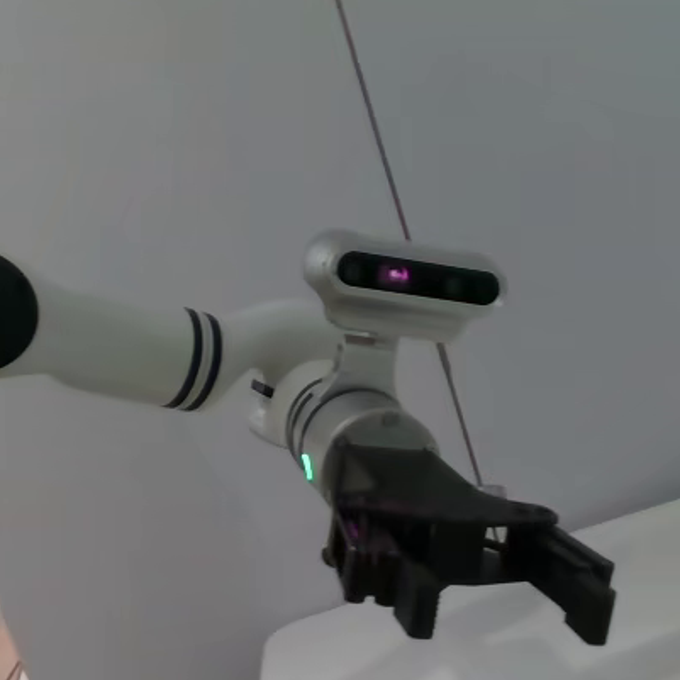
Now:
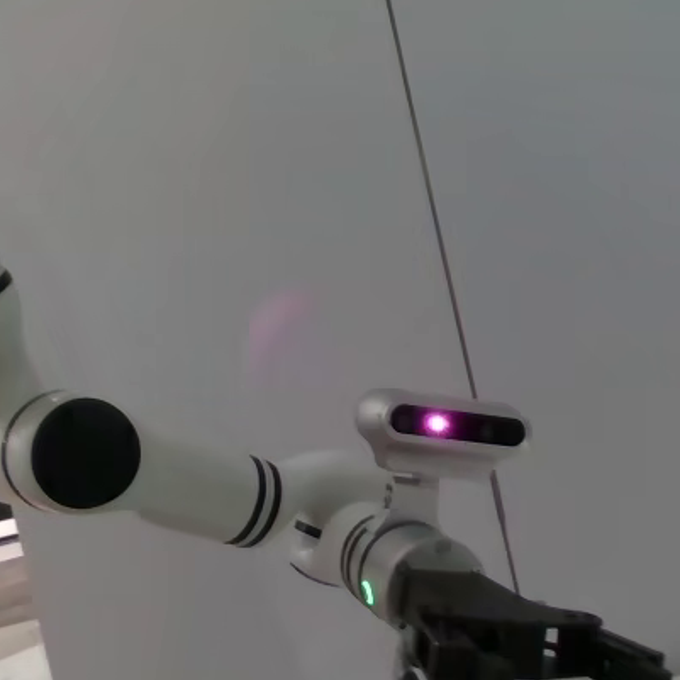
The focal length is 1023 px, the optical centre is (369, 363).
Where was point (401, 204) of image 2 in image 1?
[310, 34]
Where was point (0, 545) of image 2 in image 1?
out of view
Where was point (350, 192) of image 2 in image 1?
[252, 23]
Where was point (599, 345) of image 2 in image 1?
[538, 180]
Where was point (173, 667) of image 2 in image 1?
[108, 553]
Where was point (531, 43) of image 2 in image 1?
out of view
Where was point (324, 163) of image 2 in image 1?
out of view
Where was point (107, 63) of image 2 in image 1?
out of view
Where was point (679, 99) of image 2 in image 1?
out of view
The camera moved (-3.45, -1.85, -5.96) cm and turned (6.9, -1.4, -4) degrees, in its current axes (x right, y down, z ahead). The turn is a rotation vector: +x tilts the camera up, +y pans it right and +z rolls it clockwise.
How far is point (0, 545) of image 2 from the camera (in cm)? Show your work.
Same point in image 1: out of view, so can't triangulate
Depth by eye ≈ 419.5 cm
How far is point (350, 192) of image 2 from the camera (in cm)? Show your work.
Same point in image 1: (252, 23)
Lens distortion: small
Corrected for the turn = (252, 23) rotated by (-6.9, 1.4, 4) degrees = (300, 150)
Shift in x = 300 − 350 = -50 px
Pixels from centre = 300 − 369 = -69 px
Depth = (focal length × move right − pixels from centre × move ahead) / shift = (1023 × (-3.45) − (-69) × (-5.96)) / (-50) = (-3529.35 − 411.24) / (-50) = -3940.59 / (-50) = 78.8 cm
